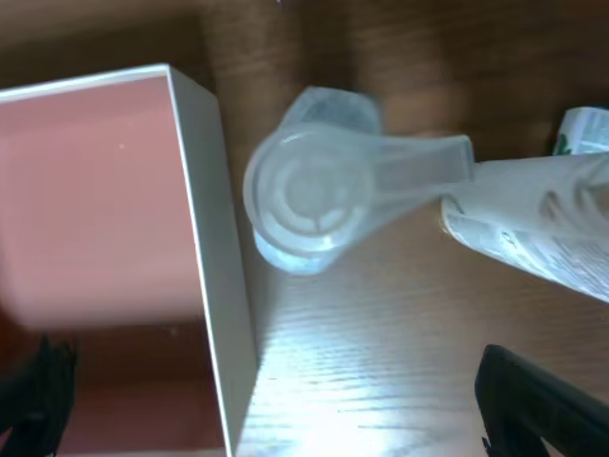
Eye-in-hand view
Depth of pixel <142, 97> from the viewer (centimetres)? No need to be exact.
21

is pixel <452, 198> closer than 40 cm to the camera
Return a boolean.
True

What's the z-distance of pixel <505, 290> from the camera (centimetres)? No need to be exact.
27

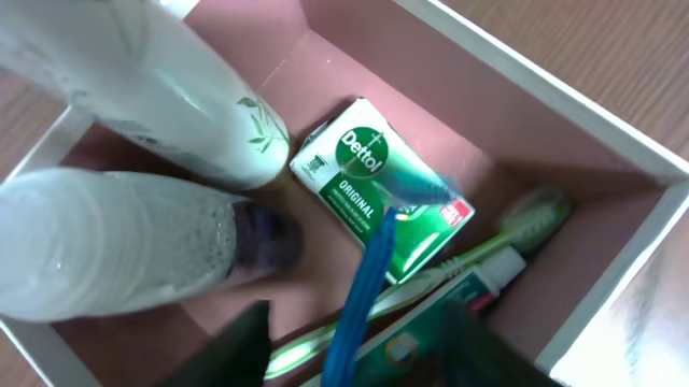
Depth of pixel <627, 244> from the viewer (centimetres)? No need to be exact.
11

is pixel <591, 56> closer than 9 cm to the camera
Return a boolean.
False

What's the z-distance of pixel <613, 195> from the camera (centimetres)? No need to be exact.
14

